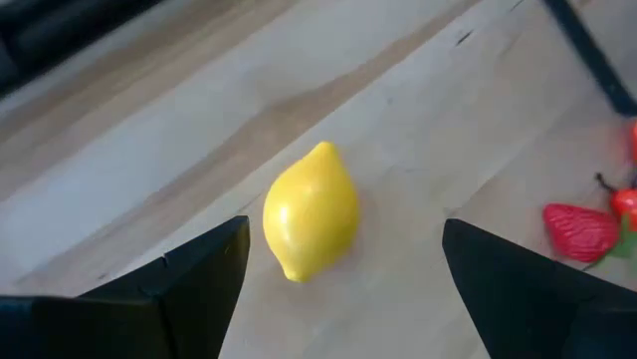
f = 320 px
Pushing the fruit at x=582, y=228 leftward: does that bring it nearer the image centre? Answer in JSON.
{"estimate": "yes"}
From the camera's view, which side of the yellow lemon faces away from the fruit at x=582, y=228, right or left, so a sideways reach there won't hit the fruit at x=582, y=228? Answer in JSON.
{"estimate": "left"}
